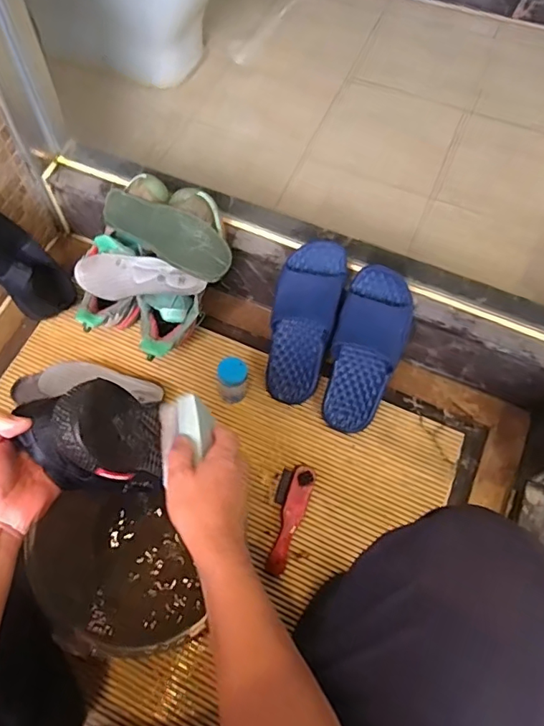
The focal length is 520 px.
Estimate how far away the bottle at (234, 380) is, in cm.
87.9
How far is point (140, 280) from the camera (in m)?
0.856
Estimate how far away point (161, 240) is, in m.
0.836
